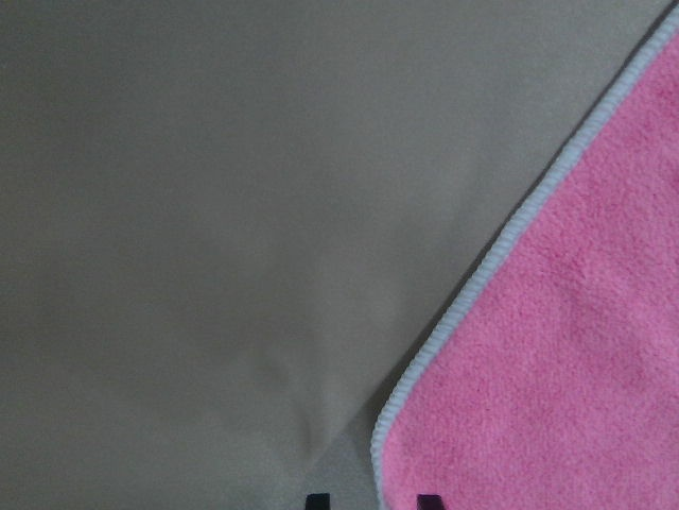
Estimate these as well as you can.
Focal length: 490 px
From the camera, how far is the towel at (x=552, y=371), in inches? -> 6.9 inches.
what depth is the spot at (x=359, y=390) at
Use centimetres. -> 17.4 centimetres.
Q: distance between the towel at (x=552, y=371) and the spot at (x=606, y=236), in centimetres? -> 5.1 centimetres.
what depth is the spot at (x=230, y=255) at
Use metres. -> 0.166 metres.
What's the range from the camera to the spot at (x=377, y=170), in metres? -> 0.168 metres.
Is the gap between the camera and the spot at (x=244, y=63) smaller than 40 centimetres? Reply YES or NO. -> YES.
